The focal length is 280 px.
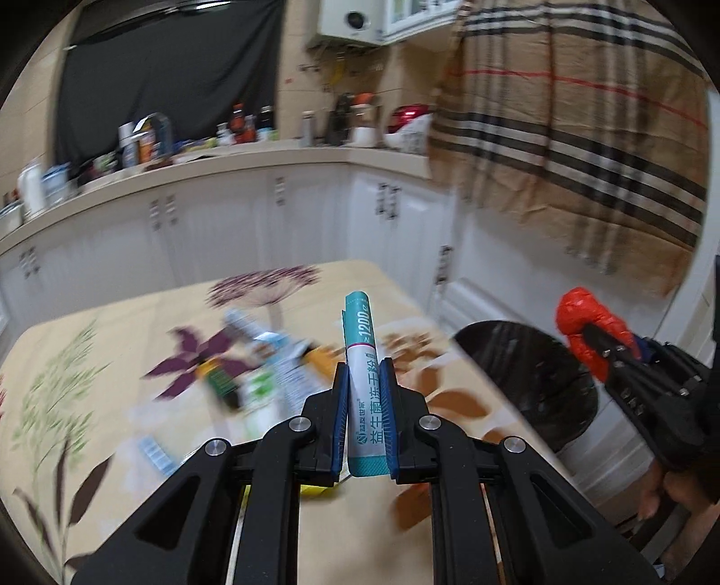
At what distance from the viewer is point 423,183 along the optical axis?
2.428 ft

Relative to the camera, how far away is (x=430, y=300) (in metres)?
0.84

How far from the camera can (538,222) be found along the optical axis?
1.348 feet

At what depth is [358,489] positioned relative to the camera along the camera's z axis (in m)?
0.16

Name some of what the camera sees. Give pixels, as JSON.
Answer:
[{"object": "bench", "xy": [113, 315]}]

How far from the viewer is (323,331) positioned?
308mm

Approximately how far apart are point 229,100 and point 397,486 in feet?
5.75

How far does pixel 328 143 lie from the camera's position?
133.8cm

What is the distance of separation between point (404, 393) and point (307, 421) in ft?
0.12

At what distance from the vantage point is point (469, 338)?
45.4 centimetres

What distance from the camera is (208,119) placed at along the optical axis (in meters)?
1.10

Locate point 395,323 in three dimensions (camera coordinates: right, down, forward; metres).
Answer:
(0.037, 0.025, 0.325)

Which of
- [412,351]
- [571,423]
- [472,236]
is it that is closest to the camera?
[412,351]

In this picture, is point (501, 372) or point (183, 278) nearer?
point (501, 372)

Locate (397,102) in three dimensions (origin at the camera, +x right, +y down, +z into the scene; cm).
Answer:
(17.7, -104.7, 116.7)

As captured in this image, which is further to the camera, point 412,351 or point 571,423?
point 571,423

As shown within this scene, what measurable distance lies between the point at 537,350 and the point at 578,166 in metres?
0.35

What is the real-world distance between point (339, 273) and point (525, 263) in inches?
15.63
